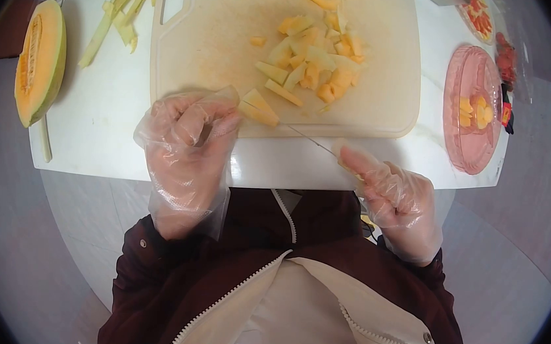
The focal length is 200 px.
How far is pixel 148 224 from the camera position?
206 millimetres

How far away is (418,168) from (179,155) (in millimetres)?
317

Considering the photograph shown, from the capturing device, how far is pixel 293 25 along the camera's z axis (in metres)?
0.16

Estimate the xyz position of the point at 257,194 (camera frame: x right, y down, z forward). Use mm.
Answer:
(-27, 33, 300)

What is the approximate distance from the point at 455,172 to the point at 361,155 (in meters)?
0.30

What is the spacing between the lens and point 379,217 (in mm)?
168

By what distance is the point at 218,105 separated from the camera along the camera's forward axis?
167 millimetres

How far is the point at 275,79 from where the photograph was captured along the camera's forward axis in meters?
0.19

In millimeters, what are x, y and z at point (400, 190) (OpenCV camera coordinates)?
(108, 16, 151)

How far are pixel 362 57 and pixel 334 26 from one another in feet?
0.15

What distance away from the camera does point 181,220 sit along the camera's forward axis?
0.614 feet

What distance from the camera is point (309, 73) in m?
0.18

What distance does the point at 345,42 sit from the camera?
176mm

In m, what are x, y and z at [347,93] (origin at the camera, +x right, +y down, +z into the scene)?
(0.079, -0.086, 0.201)

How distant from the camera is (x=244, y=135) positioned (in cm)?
21.0
